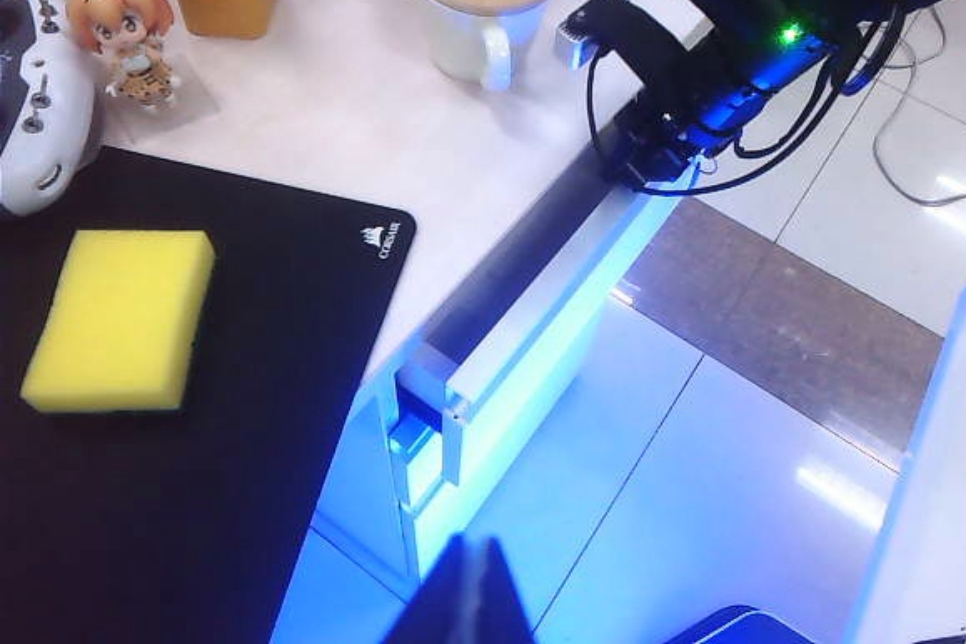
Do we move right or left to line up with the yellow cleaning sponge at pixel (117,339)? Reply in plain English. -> Relative to the gripper, the yellow cleaning sponge at pixel (117,339) is on the left.
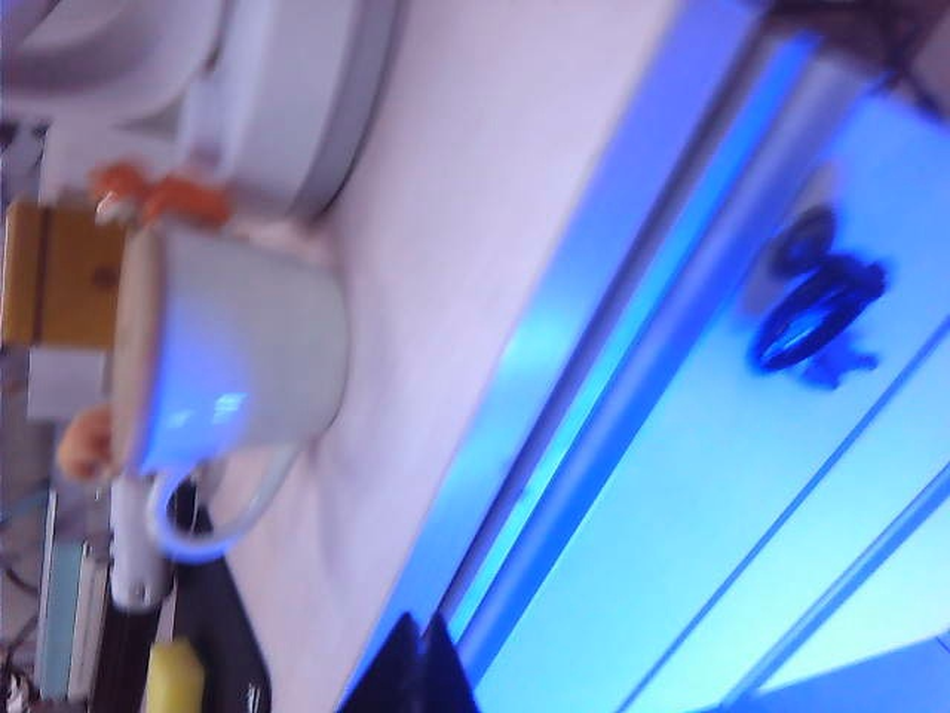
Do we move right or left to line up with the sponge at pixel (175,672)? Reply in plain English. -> Relative to the gripper, the sponge at pixel (175,672) is on the left.
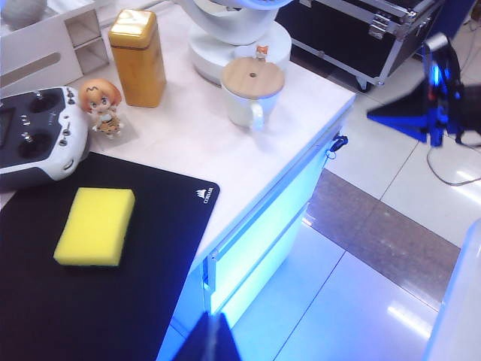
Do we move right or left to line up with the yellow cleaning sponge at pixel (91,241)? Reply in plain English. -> Relative to the gripper, the yellow cleaning sponge at pixel (91,241) is on the left.
